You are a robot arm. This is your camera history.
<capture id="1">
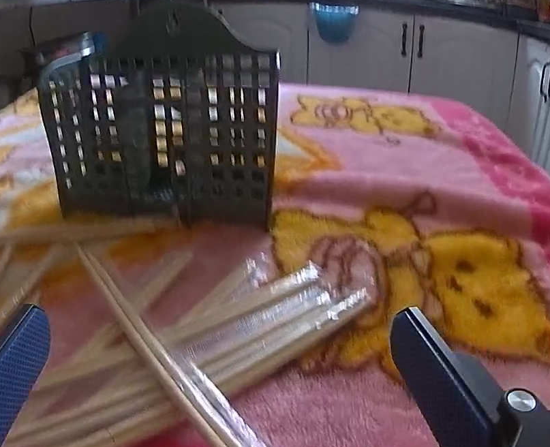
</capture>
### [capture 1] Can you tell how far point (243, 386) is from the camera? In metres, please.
0.187 metres

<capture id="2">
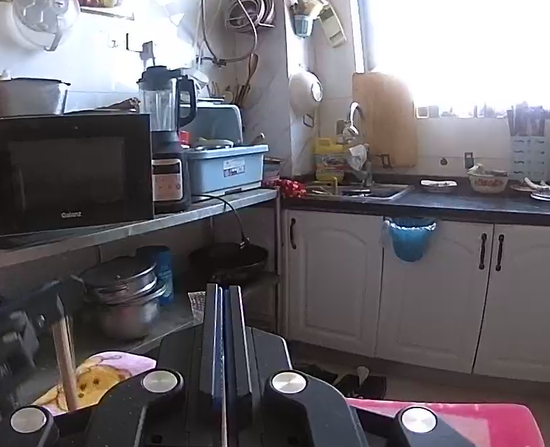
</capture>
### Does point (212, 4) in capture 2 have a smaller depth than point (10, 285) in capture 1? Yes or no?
no

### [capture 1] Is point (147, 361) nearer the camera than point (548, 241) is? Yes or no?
yes

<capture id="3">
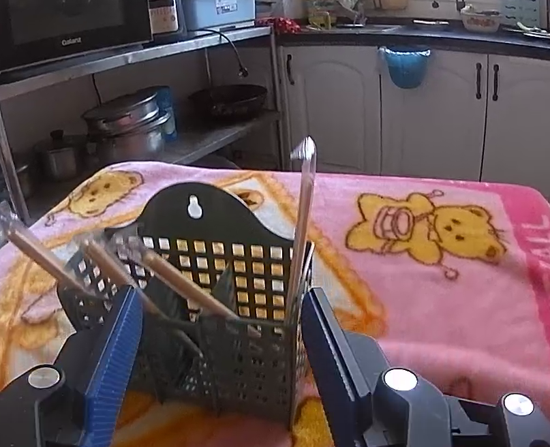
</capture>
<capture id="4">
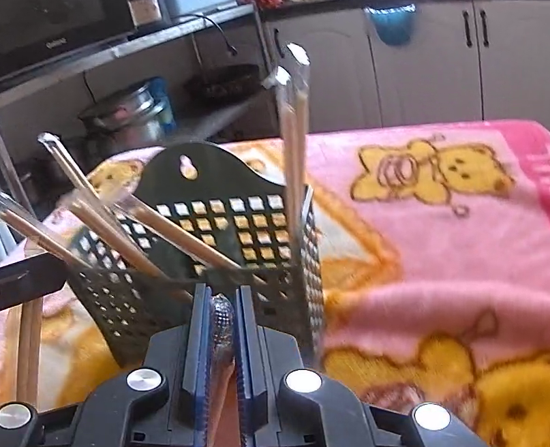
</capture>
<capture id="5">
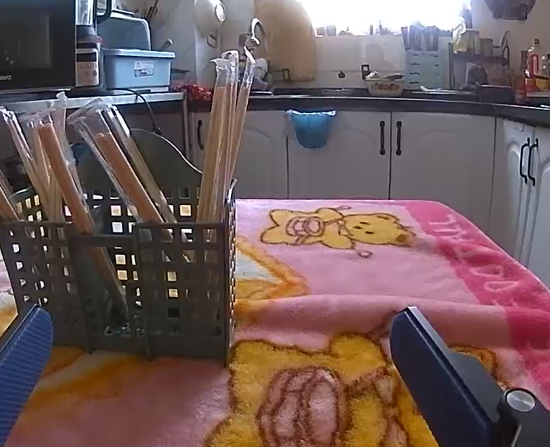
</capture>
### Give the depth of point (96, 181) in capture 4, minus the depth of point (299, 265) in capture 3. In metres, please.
0.475 metres

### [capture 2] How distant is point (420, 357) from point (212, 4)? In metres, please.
1.779 metres

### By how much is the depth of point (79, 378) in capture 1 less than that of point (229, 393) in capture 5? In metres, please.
0.085 metres

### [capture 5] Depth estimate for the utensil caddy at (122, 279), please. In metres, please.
0.295 metres

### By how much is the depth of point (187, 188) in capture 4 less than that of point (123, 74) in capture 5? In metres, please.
1.062 metres

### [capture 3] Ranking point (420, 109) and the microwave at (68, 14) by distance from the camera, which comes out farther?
point (420, 109)

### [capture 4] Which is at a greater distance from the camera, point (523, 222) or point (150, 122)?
point (150, 122)

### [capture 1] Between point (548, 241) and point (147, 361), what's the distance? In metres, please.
0.320 metres

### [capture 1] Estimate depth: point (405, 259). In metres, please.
0.281 metres

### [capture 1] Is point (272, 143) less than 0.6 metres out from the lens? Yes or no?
yes

